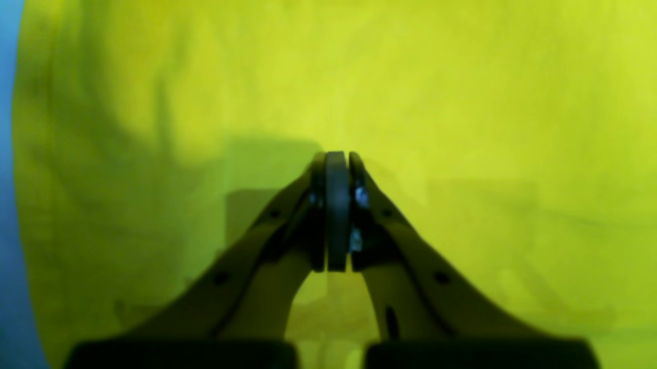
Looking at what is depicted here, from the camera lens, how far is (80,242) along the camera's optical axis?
15.5 centimetres

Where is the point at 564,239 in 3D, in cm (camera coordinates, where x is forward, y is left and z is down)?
(11.8, -9.9, 2.2)

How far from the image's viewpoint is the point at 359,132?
0.414 ft

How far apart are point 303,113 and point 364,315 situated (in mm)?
103

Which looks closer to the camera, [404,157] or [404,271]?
[404,271]

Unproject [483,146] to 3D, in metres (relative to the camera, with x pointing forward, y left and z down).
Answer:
(0.118, -0.063, -0.017)

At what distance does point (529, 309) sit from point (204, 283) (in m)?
0.139

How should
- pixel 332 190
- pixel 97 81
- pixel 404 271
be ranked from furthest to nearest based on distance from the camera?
pixel 97 81
pixel 332 190
pixel 404 271

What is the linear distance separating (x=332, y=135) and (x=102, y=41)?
0.404 feet

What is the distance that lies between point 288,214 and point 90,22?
146 millimetres

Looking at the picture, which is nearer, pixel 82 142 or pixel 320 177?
pixel 320 177

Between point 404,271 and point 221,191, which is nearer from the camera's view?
point 404,271

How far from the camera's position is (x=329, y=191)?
9.5 centimetres

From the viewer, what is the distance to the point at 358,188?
3.76 inches

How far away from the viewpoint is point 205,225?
144 mm

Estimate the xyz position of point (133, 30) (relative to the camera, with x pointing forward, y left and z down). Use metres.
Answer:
(0.131, 0.096, -0.075)

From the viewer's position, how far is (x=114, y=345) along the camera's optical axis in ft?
0.131

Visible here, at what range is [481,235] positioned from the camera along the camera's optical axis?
124 mm

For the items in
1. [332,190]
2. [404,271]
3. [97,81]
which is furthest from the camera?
[97,81]

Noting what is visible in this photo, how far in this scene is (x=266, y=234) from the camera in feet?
0.256

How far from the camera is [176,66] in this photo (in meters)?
0.131

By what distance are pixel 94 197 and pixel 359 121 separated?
0.147m

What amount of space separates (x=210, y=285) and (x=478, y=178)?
11.1 centimetres
